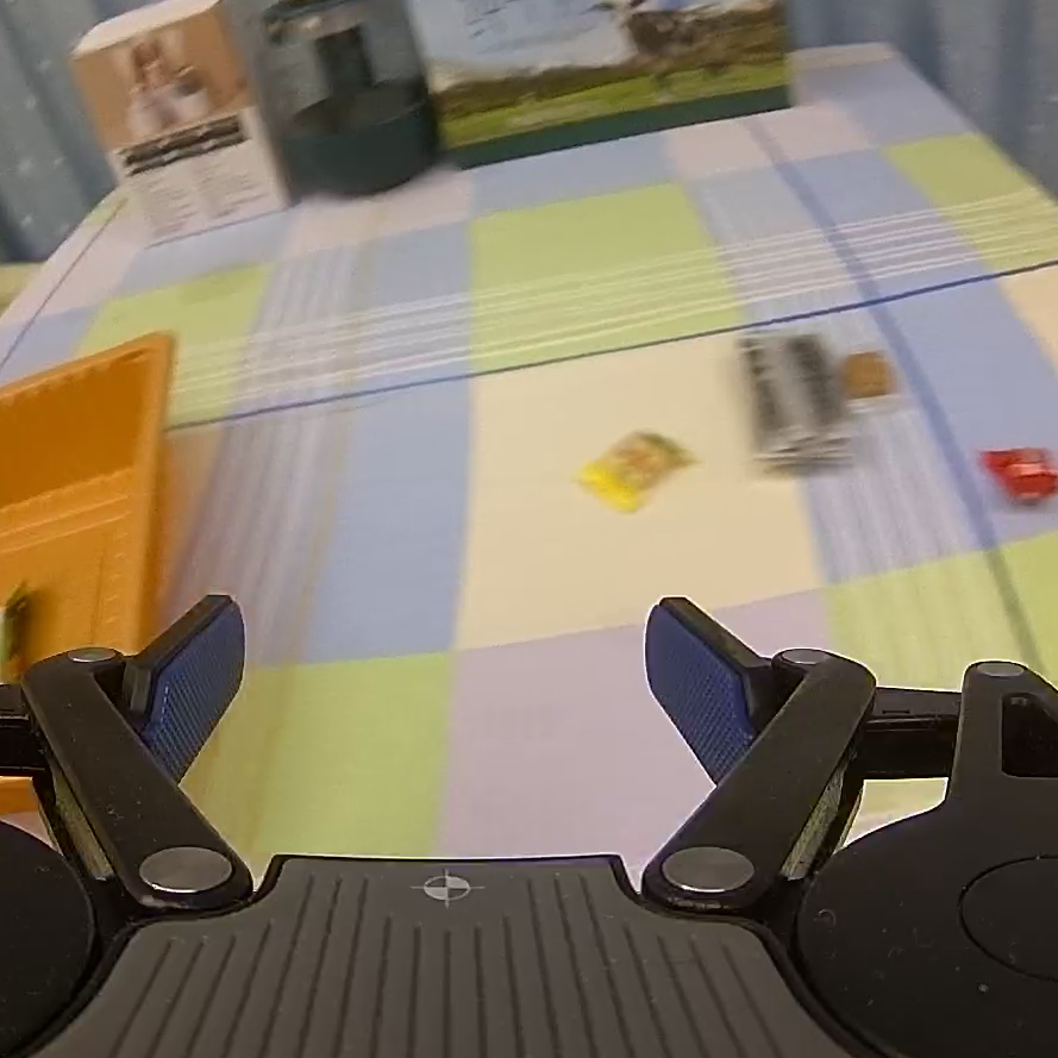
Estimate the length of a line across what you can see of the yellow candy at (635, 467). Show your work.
Physical size ~ 4.3 cm
Edges: (598, 498), (670, 439)
Size in pixels = sqrt((670 - 598)**2 + (498 - 439)**2) = 93 px
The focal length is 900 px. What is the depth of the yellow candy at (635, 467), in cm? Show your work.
Distance from the camera = focal length * physical size / size in pixels = 900 * 4.3 / 93 = 41.6 cm
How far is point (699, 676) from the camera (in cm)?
10.6
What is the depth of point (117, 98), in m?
0.654
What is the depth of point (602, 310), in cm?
49.4
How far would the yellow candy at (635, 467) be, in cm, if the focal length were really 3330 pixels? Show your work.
Distance from the camera = focal length * physical size / size in pixels = 3330 * 4.3 / 93 = 154.0 cm
